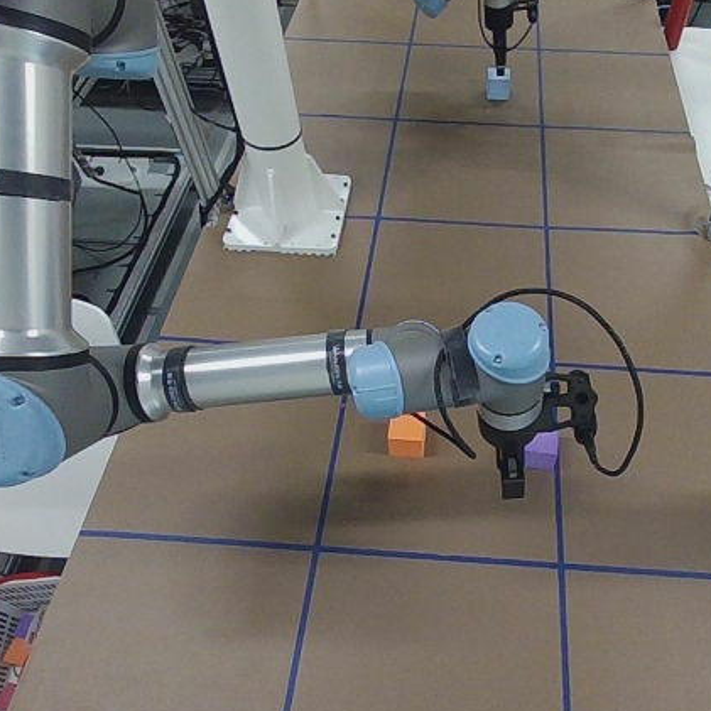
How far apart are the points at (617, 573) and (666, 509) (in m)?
0.149
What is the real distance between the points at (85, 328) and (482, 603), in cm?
108.8
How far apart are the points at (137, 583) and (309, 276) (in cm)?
69.7
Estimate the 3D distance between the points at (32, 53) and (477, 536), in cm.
84.6
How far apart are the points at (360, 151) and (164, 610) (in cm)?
117.9
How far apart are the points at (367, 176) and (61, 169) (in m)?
1.058
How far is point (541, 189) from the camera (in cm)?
154.8
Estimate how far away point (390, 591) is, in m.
0.982
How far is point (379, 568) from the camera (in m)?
1.002
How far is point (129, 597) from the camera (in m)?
0.979
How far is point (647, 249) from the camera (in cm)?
142.7
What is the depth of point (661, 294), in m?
1.348
